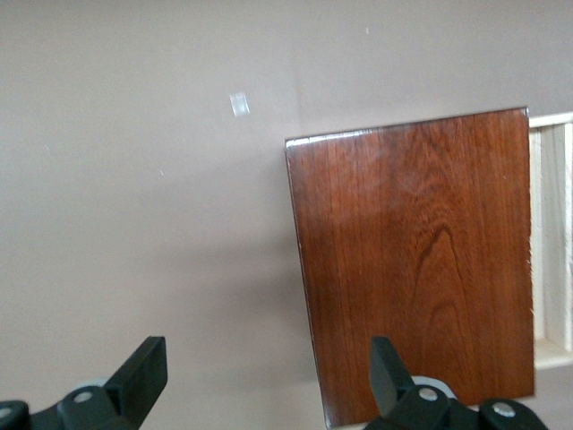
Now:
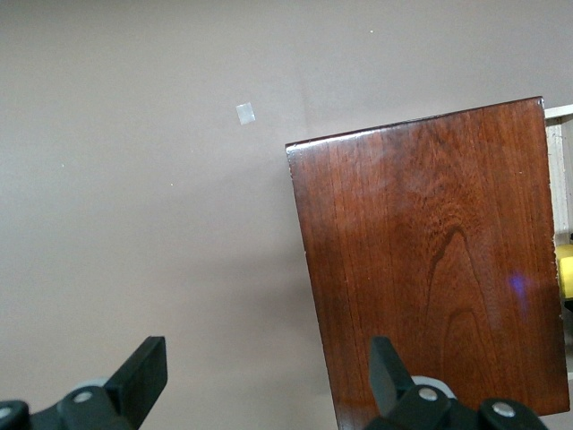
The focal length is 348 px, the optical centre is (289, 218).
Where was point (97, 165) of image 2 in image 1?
[85, 149]
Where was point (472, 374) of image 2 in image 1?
[450, 363]
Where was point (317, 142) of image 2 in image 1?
[316, 139]
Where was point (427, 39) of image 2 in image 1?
[420, 43]
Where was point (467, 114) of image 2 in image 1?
[459, 119]
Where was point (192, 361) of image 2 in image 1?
[177, 349]
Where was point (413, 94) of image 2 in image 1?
[404, 95]
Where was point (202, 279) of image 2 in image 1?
[190, 268]
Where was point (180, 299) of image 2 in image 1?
[167, 288]
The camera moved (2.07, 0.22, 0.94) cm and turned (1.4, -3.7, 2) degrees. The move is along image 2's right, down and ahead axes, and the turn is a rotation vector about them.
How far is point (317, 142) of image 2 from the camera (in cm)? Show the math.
Same point in image 1: (316, 139)
Lens distortion: small
Without the rotation = (316, 139) rotated by (-1.4, 3.7, -2) degrees = (336, 146)
Disparity in x = 336 - 317 = 19 px
Pixels from centre = 336 - 289 = 47 px
Depth = (focal length * move right - pixels from centre * move ahead) / disparity = (348 * 2.07 - 47 * 0.94) / 19 = (720.36 - 44.18) / 19 = 676.18 / 19 = 35.6 cm
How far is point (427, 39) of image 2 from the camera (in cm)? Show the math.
Same point in image 1: (420, 43)
Lens distortion: small
Without the rotation = (420, 43) rotated by (-1.4, 3.7, -2) degrees = (438, 44)
Disparity in x = 438 - 427 = 11 px
Pixels from centre = 438 - 289 = 149 px
Depth = (focal length * move right - pixels from centre * move ahead) / disparity = (348 * 2.07 - 149 * 0.94) / 11 = (720.36 - 140.06) / 11 = 580.3 / 11 = 52.8 cm
